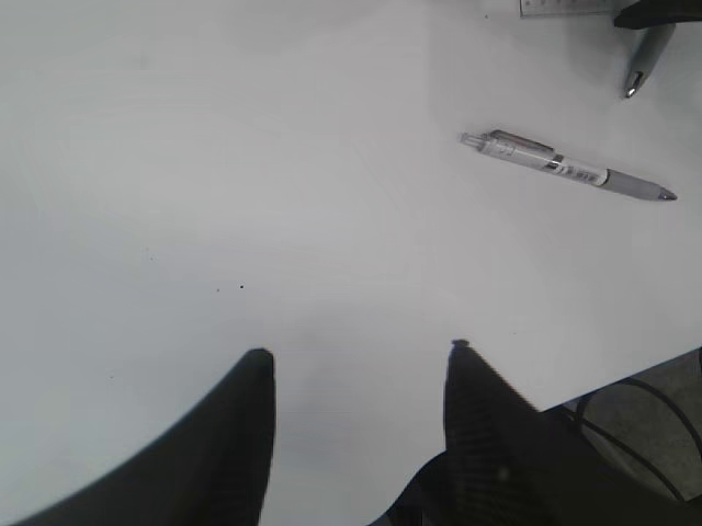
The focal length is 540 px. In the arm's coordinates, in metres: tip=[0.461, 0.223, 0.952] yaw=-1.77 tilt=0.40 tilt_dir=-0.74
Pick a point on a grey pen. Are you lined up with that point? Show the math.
Grey pen: at (508, 147)
Spot straight below the gripper: (286, 293)
Offset right in the picture ≈ 0.130 m
Offset up in the picture ≈ 0.085 m
Picture right, in the arm's axes = (cos(yaw), sin(yaw)) = (cos(-1.77), sin(-1.77)) = (-0.198, -0.980)
Picture up, in the arm's axes = (-sin(yaw), cos(yaw)) = (0.980, -0.198)
Move = offset right × picture right + offset up × picture up = 0.130 × (-0.198, -0.980) + 0.085 × (0.980, -0.198) = (0.058, -0.144) m
Goal = tip + move = (0.461, 0.223) + (0.058, -0.144) = (0.519, 0.079) m
Length of the move = √(0.058² + (-0.144)²) = 0.155 m
Lined up (within 0.02 m)? 0.155 ≥ 0.02, so no
